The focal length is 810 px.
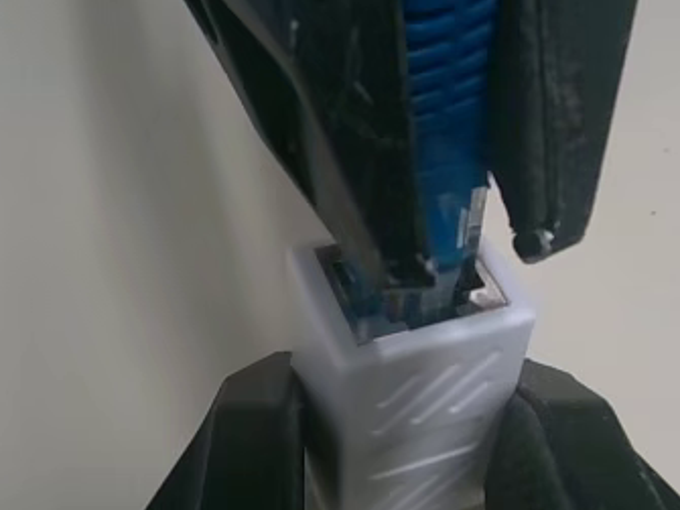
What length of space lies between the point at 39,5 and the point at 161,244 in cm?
5.5

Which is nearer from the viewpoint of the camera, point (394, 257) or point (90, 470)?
point (394, 257)

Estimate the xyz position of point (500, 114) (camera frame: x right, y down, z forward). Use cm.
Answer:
(1.2, -1.1, 6.3)

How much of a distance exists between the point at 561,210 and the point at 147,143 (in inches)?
3.28

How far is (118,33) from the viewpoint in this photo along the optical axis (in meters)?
0.140

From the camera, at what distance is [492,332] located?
76mm

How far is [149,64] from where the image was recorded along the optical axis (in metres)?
0.137

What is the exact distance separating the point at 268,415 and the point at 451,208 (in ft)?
0.088

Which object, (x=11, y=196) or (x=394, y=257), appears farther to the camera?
(x=11, y=196)

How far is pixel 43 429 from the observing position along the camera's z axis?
0.340 feet

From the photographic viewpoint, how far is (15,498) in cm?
9.9

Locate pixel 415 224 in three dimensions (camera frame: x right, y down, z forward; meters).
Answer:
(0.006, -0.002, 0.062)

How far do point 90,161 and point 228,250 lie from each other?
0.028 m

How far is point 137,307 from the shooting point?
11.4 cm

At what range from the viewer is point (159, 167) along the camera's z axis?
0.126 metres

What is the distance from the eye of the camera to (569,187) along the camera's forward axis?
0.203 ft

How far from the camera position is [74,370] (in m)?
0.108

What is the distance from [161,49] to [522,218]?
9.3cm

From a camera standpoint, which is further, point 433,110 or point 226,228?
point 226,228

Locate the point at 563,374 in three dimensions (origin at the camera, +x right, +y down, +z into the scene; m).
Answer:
(0.024, 0.013, 0.085)
